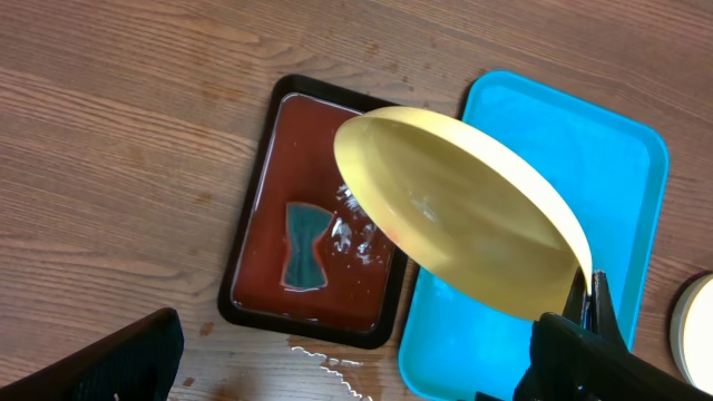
Is it an upward or downward move in the gripper's image to point at the small black tray located at (295, 84)?
up
can u tell if the small black tray located at (295, 84) is left or right of gripper
left
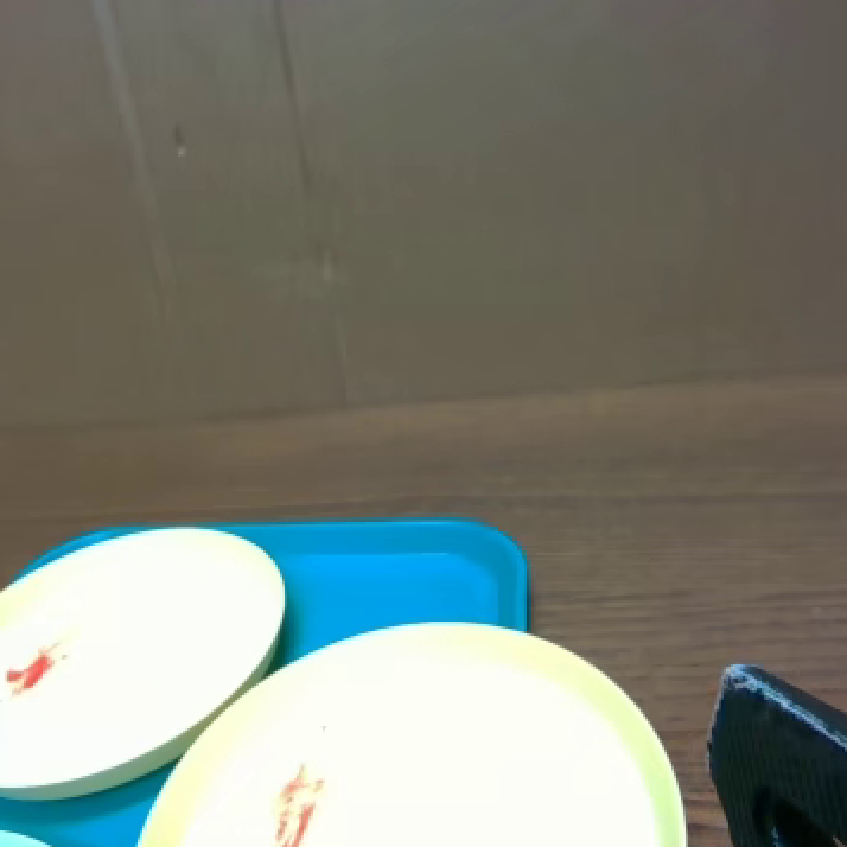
Is it an upward or downward move in the gripper's image to point at the plate located at (444, 736)?
down
can u tell if the plate located at (444, 736) is left or right of gripper
right
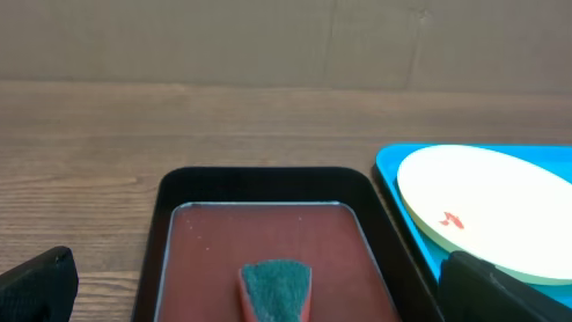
can u tell if the small black tray located at (192, 184) is left or right of gripper
left
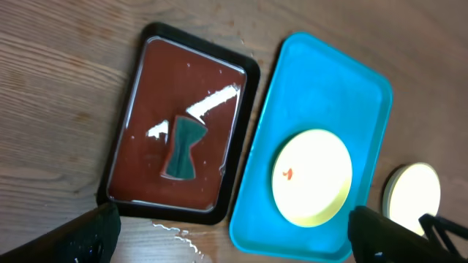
can u tell if the small black tray located at (130, 209) is left or right of gripper
left
